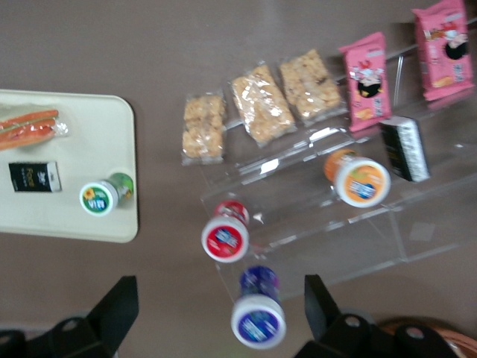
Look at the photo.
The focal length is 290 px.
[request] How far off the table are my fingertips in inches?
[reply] 14 inches.
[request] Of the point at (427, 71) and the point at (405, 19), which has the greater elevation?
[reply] The point at (427, 71).
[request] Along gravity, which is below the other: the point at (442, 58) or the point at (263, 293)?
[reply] The point at (442, 58).
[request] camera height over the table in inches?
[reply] 19 inches.
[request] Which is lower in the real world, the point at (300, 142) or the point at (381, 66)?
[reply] The point at (300, 142).
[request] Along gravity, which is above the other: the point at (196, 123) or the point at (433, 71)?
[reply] The point at (433, 71).
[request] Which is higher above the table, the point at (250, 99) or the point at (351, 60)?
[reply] The point at (351, 60).
